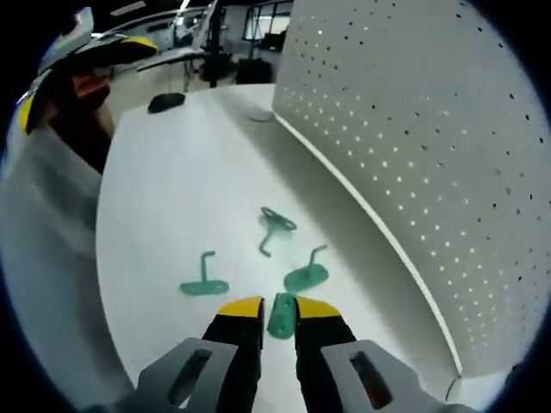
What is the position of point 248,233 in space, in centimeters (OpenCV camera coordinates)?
(-3.2, 2.2, 19.2)

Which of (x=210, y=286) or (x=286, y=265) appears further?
(x=286, y=265)

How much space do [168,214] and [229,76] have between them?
3.838 m

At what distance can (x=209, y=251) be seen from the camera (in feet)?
0.564

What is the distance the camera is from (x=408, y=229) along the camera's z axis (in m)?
0.190

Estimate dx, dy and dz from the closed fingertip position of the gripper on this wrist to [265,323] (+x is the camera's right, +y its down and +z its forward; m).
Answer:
(-0.023, 0.045, 0.016)

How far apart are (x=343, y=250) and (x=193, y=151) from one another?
0.256 metres

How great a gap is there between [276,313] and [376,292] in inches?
4.72

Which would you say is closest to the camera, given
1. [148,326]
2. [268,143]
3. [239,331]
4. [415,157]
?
[239,331]

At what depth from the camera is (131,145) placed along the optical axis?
239 mm

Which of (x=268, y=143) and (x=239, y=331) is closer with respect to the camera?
(x=239, y=331)

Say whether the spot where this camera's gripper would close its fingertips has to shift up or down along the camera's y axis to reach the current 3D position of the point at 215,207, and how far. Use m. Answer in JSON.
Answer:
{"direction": "up", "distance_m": 0.061}

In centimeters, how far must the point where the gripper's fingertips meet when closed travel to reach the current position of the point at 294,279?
4.3

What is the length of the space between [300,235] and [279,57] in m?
2.454

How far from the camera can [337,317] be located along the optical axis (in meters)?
0.078

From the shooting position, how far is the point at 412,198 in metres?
0.173

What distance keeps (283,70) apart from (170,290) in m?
0.382

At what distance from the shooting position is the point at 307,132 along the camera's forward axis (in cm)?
29.1

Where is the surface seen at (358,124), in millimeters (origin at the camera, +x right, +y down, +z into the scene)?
(104, -115, 202)

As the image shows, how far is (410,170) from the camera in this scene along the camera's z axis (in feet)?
0.542

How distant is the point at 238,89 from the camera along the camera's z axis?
0.442 meters

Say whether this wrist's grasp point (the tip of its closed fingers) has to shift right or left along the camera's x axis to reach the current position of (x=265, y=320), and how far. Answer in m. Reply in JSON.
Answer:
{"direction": "left", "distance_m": 0.023}

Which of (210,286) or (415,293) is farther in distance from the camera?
(415,293)

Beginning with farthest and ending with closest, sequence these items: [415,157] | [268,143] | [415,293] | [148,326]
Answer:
1. [268,143]
2. [415,293]
3. [415,157]
4. [148,326]

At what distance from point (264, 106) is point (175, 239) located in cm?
36.2

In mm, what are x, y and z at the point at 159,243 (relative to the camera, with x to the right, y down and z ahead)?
(-127, 33, 164)

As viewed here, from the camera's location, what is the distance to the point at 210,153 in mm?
254
